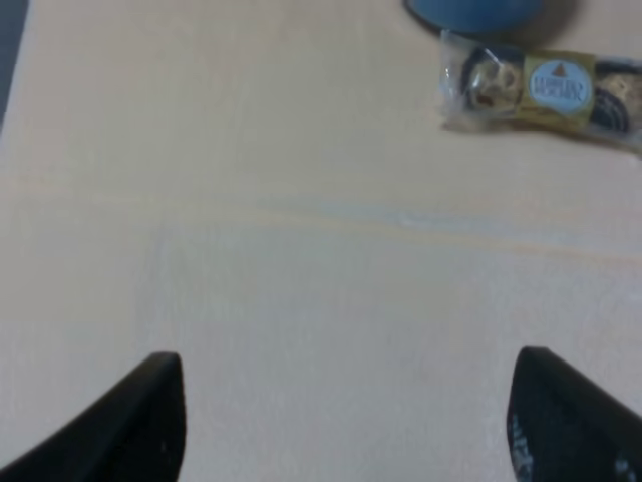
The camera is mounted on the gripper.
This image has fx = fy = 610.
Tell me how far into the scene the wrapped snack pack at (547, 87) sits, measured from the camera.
Roughly 30.3 cm.
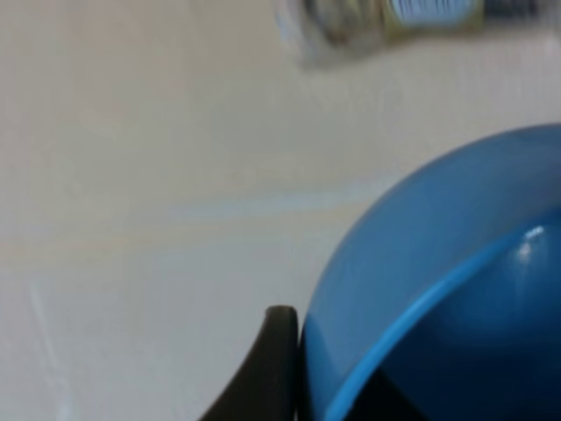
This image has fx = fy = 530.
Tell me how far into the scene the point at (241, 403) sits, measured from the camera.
Roughly 8.2 cm.
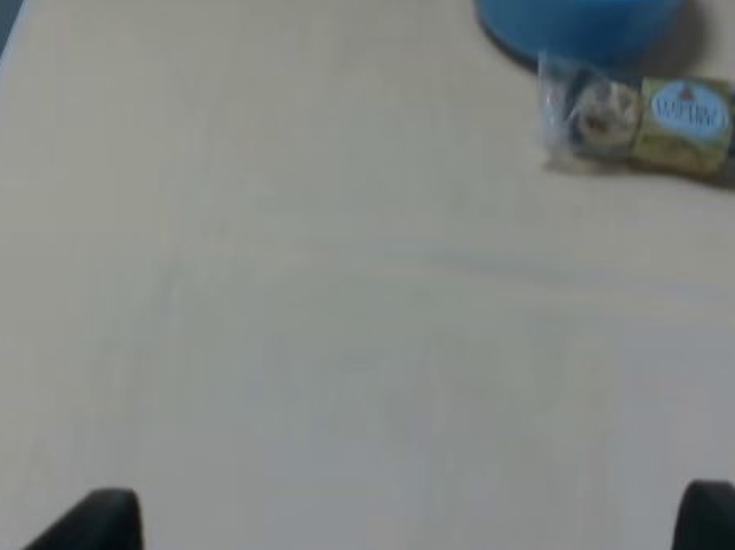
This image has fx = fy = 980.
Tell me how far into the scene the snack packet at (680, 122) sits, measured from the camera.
Roughly 41.8 cm.
